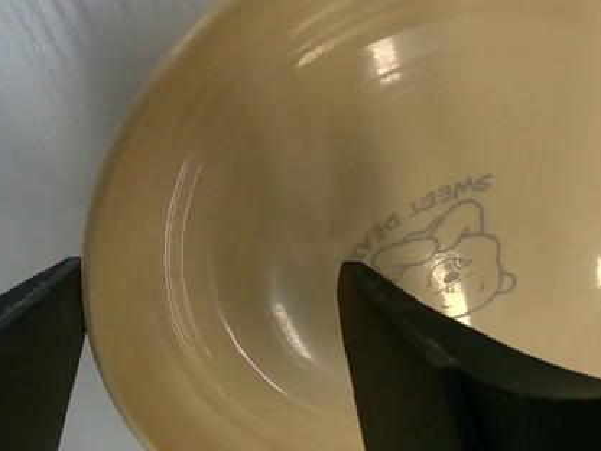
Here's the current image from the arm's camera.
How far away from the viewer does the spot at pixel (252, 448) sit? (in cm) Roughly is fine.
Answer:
19 cm
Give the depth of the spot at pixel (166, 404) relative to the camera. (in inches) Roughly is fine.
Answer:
7 in
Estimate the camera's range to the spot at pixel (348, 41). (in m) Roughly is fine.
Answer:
0.13 m
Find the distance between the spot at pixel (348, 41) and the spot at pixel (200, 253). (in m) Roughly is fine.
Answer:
0.07 m
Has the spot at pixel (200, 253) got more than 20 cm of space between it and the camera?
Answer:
no
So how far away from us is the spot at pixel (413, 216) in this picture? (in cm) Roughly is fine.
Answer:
16 cm
